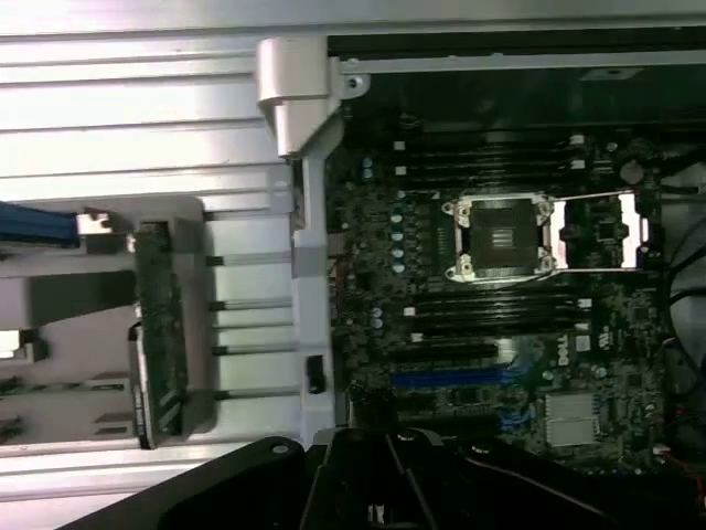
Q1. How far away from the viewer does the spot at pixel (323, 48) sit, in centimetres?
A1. 21.3 centimetres from the camera.

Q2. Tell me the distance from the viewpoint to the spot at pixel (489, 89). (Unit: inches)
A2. 10.2 inches from the camera.

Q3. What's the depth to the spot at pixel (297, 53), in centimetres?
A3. Estimated at 21.4 centimetres.

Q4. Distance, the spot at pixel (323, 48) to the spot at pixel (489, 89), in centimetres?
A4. The distance is about 10.7 centimetres.

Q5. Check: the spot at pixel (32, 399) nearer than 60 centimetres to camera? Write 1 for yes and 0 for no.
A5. 1

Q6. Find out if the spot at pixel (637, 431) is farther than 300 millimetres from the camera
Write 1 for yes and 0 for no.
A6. 1

